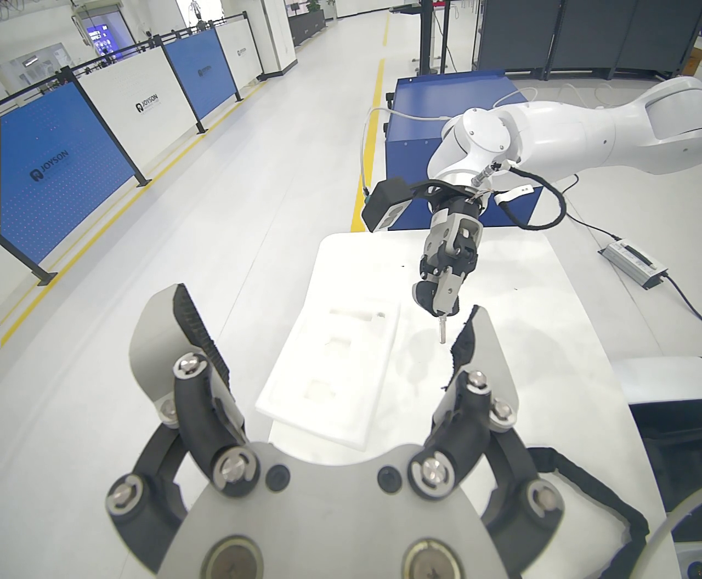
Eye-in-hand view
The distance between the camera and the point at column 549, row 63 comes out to 2.88 m.
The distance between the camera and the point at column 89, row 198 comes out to 2.33 m.
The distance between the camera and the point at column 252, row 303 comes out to 1.48 m.
